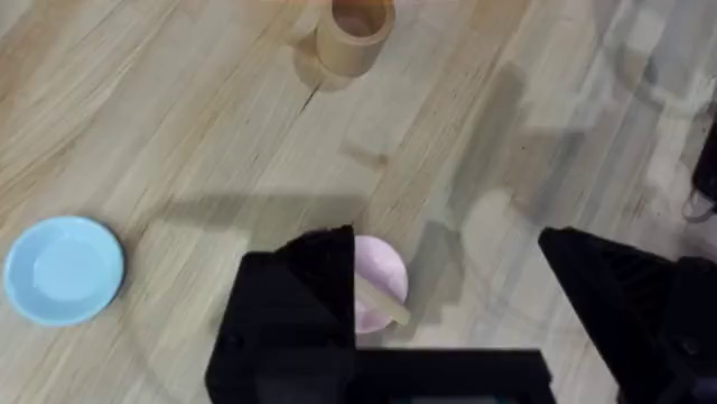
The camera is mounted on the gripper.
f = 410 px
Estimate how far from the lens the small pale wooden spoon seen at (376, 297) is.
(A) 193 millimeters
(B) 603 millimeters
(C) 341 millimeters
(D) 109 millimeters
Answer:
(C)
Let me know the depth of point (598, 175).
(A) 580 millimeters
(B) 409 millimeters
Answer:
(B)
Compute the depth of point (19, 187) in camera coordinates.
(A) 146 millimeters
(B) 310 millimeters
Answer:
(B)
Estimate depth: point (281, 183).
(A) 348 millimeters
(B) 531 millimeters
(C) 811 millimeters
(D) 228 millimeters
Answer:
(A)
Let me know the depth of point (476, 284).
(A) 908 millimeters
(B) 580 millimeters
(C) 371 millimeters
(D) 1420 millimeters
Answer:
(C)
